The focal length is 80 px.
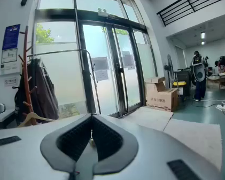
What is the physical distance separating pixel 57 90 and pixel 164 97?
239.0 cm

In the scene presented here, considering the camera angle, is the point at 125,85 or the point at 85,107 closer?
the point at 85,107

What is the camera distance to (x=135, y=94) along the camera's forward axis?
2385 mm

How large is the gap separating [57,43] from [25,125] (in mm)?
1524

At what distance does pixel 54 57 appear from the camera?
1183mm

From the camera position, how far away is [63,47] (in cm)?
125.4

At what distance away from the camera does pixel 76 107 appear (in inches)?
61.09

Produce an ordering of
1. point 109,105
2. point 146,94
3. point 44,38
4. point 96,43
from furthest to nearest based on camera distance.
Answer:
1. point 146,94
2. point 109,105
3. point 96,43
4. point 44,38

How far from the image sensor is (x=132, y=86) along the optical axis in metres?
2.271

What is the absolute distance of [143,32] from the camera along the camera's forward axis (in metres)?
2.567

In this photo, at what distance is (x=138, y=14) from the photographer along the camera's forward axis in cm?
246.6

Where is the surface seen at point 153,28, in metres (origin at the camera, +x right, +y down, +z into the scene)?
(1.620, -2.110, 2.378)

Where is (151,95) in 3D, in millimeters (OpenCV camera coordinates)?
(1080, 181, 2223)

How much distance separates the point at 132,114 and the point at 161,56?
2.118m

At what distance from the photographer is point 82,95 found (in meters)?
1.563

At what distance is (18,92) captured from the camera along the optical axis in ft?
1.695

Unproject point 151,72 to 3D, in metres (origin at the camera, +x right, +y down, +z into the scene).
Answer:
(1.379, -0.566, 2.755)

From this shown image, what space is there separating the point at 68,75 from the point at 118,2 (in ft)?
10.289

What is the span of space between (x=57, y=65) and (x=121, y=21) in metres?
2.118

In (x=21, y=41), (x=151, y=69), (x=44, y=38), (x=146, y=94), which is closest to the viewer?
(x=21, y=41)

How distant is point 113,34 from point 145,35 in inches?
66.07
